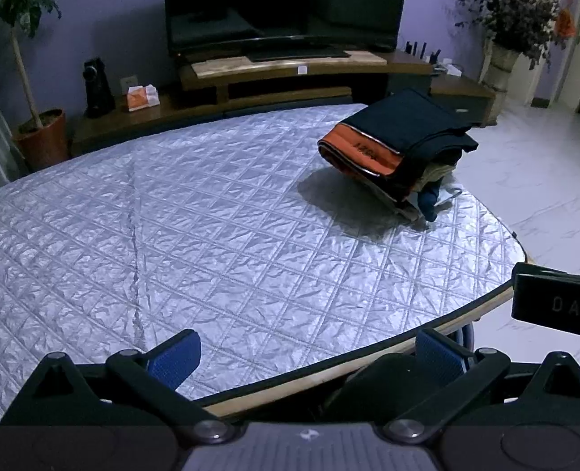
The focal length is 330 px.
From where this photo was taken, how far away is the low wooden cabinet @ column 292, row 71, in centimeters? Approximately 123 centimeters.
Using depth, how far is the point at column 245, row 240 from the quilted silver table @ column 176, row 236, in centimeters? Approximately 12 centimeters.
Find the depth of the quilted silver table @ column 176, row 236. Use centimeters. Approximately 52 centimeters.
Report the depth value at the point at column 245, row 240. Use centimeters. Approximately 52 centimeters.
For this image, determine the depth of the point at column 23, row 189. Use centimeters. Approximately 63 centimeters.
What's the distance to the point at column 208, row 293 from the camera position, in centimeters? Approximately 45 centimeters.
